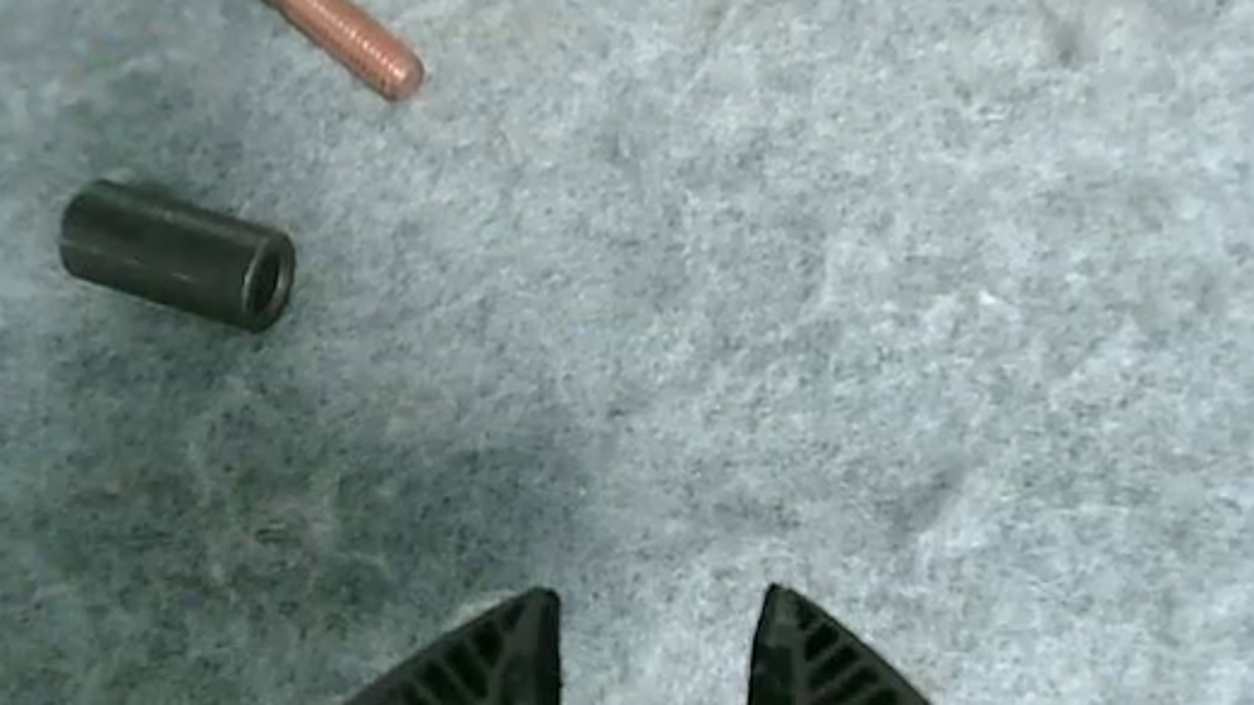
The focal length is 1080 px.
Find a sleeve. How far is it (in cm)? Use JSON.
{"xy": [181, 252], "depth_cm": 18.0}
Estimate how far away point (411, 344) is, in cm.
18.8
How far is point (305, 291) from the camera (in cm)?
19.0
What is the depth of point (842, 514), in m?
0.18
